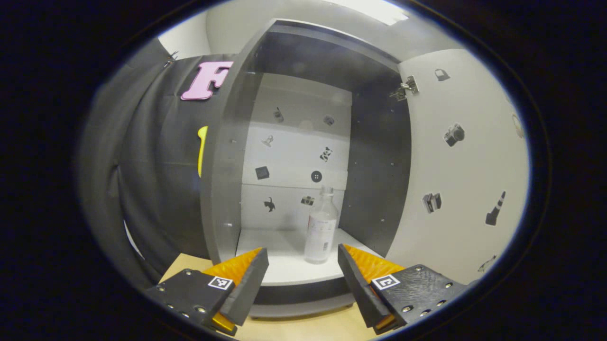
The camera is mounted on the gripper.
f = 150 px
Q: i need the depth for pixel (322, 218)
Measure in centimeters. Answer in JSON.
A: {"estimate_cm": 28.1}
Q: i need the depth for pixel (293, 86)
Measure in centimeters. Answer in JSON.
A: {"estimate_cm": 46.0}
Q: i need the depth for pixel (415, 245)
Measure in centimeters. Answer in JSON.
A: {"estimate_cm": 20.4}
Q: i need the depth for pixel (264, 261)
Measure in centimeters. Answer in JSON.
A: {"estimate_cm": 13.0}
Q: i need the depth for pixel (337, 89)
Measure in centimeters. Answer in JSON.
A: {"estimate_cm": 50.8}
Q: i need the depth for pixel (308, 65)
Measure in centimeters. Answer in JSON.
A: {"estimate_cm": 35.9}
